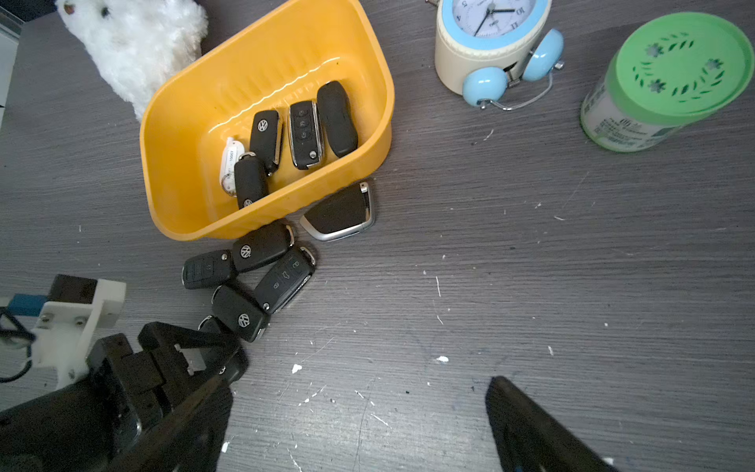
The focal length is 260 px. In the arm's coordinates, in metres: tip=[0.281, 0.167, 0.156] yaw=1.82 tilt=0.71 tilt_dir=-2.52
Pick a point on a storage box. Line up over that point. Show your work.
Storage box: pixel (310, 45)
Spot straight below the gripper: (418, 331)
Gap right in the picture ≈ -0.097 m
Gap up in the picture ≈ 0.264 m
Picture right, in the arm's axes = (cos(yaw), sin(yaw)) = (cos(1.82), sin(1.82)) = (-0.247, 0.969)
Picture up, in the arm's axes = (-sin(yaw), cos(yaw)) = (-0.969, -0.247)
Move = gap right · picture right + gap up · picture up = -0.097 · (-0.247, 0.969) + 0.264 · (-0.969, -0.247) = (-0.232, -0.159) m
Target = tip + move = (0.281, 0.167) + (-0.232, -0.159) = (0.049, 0.008) m
Length of the move = √((-0.232)² + (-0.159)²) = 0.281 m
Lined up to begin with (within 0.02 m)? 0.281 ≥ 0.02, so no
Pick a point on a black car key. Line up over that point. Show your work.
Black car key: pixel (292, 271)
Spot straight below the gripper: (418, 331)
Gap right in the picture ≈ -0.116 m
Gap up in the picture ≈ 0.050 m
Picture right, in the arm's axes = (cos(yaw), sin(yaw)) = (cos(1.82), sin(1.82)) = (-0.247, 0.969)
Picture up, in the arm's axes = (-sin(yaw), cos(yaw)) = (-0.969, -0.247)
Move = gap right · picture right + gap up · picture up = -0.116 · (-0.247, 0.969) + 0.050 · (-0.969, -0.247) = (-0.020, -0.125) m
Target = tip + move = (0.281, 0.167) + (-0.020, -0.125) = (0.261, 0.042) m
Length of the move = √((-0.020)² + (-0.125)²) = 0.127 m
Lined up to begin with (within 0.02 m)? 0.127 ≥ 0.02, so no
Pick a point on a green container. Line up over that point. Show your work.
Green container: pixel (680, 69)
Spot straight below the gripper: (418, 331)
Gap right in the picture ≈ 0.170 m
Gap up in the picture ≈ 0.158 m
Picture right, in the arm's axes = (cos(yaw), sin(yaw)) = (cos(1.82), sin(1.82)) = (-0.247, 0.969)
Picture up, in the arm's axes = (-sin(yaw), cos(yaw)) = (-0.969, -0.247)
Move = gap right · picture right + gap up · picture up = 0.170 · (-0.247, 0.969) + 0.158 · (-0.969, -0.247) = (-0.195, 0.126) m
Target = tip + move = (0.281, 0.167) + (-0.195, 0.126) = (0.086, 0.293) m
Length of the move = √((-0.195)² + 0.126²) = 0.232 m
Lined up to begin with (within 0.02 m)? 0.232 ≥ 0.02, so no
